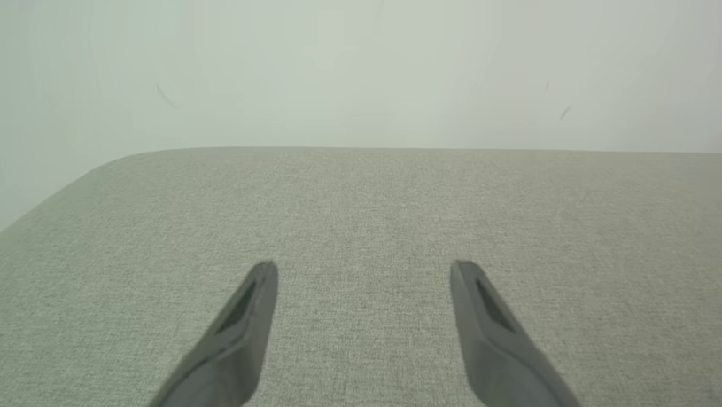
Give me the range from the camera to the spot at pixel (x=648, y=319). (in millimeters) 238 mm
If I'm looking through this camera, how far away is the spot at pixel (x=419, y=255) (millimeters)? 292 mm
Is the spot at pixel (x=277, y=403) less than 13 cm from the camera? no
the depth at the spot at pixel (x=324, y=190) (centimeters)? 38.6 cm
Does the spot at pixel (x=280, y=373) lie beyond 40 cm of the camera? no
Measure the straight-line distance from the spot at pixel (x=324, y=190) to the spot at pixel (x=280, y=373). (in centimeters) 19.9 cm
